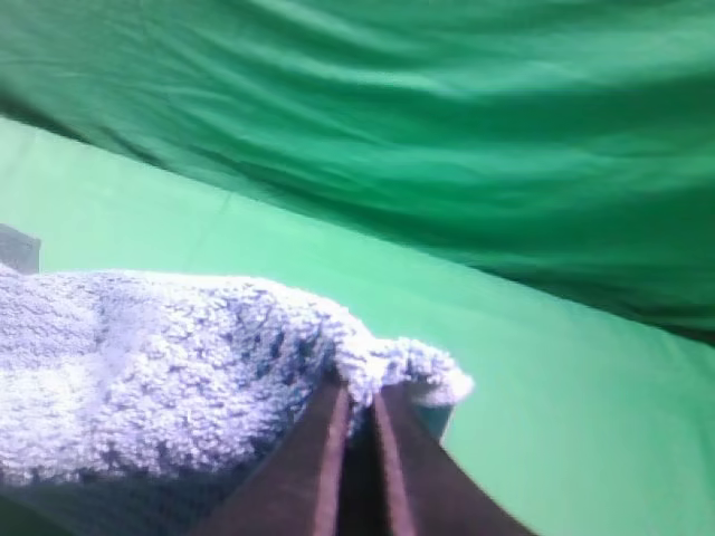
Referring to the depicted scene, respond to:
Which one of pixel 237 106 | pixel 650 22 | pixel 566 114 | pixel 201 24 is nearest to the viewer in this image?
pixel 650 22

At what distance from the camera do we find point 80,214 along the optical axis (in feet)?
1.80

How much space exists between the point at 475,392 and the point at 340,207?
0.772ft

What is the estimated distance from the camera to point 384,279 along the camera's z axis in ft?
1.73

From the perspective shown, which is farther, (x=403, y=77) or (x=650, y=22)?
(x=403, y=77)

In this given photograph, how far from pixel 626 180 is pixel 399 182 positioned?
195 mm

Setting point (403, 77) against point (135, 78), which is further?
point (135, 78)

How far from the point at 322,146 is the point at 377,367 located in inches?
17.32

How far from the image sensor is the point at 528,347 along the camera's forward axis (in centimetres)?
49.6

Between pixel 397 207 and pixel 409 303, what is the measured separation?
0.10 m

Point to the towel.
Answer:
(169, 357)

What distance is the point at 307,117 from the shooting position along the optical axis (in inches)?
20.03

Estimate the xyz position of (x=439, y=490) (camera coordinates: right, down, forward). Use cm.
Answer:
(1.1, 3.2, 7.5)

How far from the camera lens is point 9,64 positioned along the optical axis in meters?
0.59

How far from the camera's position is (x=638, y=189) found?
438mm

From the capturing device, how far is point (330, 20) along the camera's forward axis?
423mm

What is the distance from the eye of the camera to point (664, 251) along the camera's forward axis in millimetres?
482

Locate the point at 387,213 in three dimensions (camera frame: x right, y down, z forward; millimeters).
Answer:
(31, -42, 570)
